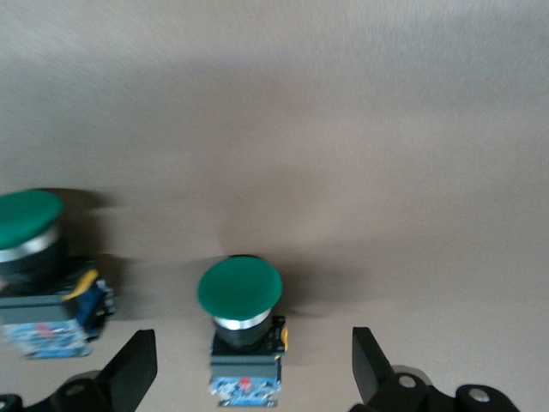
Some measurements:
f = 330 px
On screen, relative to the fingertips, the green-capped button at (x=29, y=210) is higher.
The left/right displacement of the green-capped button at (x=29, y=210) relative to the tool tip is 3.7 in left.
